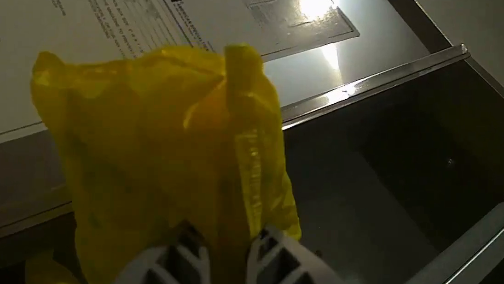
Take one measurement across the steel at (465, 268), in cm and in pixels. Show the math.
Physical size ≈ 2.6 cm
Edges: (446, 249), (479, 283)
Apparent size = √((479 - 446)² + (283 - 249)²) = 47 px
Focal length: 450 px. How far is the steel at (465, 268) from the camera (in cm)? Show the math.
Depth = focal length × physical size / apparent size = 450 × 2.6 / 47 = 24.9 cm
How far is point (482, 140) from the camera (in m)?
0.330
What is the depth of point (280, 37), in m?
0.302
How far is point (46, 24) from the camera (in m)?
0.242
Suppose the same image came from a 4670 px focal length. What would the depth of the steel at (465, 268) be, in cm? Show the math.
Depth = focal length × physical size / apparent size = 4670 × 2.6 / 47 = 258.3 cm
